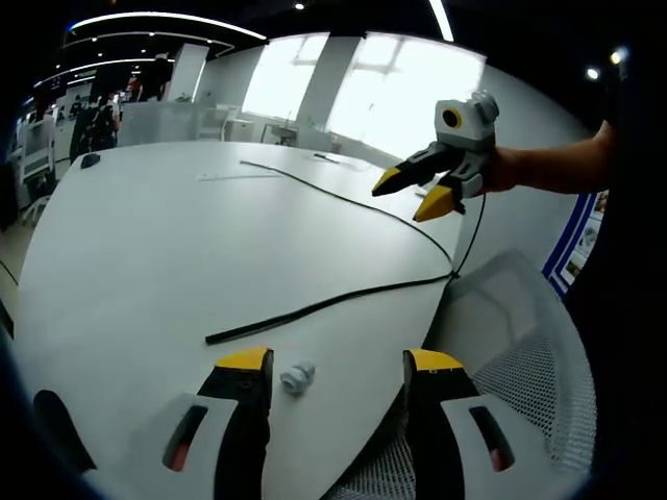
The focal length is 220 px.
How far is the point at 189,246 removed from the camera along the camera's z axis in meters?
0.261

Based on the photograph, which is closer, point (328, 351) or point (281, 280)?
point (328, 351)

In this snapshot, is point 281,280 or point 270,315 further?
point 281,280

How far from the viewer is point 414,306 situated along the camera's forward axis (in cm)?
32.8

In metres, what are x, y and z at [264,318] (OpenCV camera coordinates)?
(-0.078, 0.069, 0.219)

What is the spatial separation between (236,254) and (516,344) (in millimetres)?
385

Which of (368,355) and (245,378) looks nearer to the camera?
(245,378)

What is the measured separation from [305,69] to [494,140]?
4.105 metres

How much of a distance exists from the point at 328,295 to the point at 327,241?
0.478ft

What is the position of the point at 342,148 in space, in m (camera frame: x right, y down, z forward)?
(0.074, -1.487, 2.892)

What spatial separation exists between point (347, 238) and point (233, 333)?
0.313 meters

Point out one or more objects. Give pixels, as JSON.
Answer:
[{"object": "black cable", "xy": [334, 300]}, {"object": "small white cable gland", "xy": [299, 378]}]

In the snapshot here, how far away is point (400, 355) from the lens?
0.235m

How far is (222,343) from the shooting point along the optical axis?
175 millimetres

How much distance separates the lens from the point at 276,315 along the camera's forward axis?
0.230 m

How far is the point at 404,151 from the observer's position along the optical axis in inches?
97.35

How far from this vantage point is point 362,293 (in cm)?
31.1

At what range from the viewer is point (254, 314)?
21.9 centimetres
